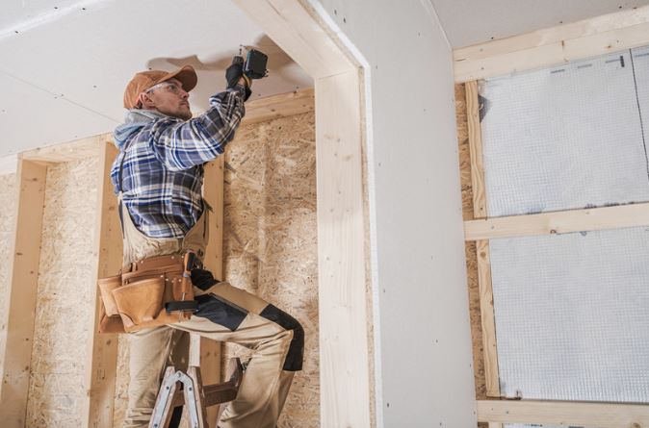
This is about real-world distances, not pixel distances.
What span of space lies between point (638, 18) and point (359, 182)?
167cm

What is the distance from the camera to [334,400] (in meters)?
1.43

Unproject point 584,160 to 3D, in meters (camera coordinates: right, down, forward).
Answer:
(1.14, -0.24, 2.29)

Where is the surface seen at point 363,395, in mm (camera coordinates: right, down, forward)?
(105, 488, 1396)

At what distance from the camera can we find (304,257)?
9.01 feet

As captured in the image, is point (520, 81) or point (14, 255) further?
point (14, 255)

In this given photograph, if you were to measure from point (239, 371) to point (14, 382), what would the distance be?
6.90ft

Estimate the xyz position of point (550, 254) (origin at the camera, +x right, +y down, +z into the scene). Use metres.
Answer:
(0.99, 0.18, 2.28)

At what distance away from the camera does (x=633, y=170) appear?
2203 millimetres

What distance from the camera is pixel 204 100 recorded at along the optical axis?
2.78 m

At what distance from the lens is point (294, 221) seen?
2.80 m

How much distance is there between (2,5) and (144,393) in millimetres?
1505

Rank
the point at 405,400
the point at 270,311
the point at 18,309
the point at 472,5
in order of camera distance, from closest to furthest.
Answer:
1. the point at 405,400
2. the point at 270,311
3. the point at 472,5
4. the point at 18,309

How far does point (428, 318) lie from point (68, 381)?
2.53 m

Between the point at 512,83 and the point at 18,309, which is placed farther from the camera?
the point at 18,309

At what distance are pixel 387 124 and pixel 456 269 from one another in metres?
0.90

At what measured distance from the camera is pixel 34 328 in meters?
3.48

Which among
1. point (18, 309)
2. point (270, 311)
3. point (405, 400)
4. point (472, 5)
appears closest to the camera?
point (405, 400)

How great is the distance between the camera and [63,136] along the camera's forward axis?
3.26m

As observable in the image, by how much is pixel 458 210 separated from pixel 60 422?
2.76 m

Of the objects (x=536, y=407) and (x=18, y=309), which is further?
(x=18, y=309)

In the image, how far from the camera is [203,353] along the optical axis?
2.71m

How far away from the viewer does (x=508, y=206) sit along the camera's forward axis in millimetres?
2391
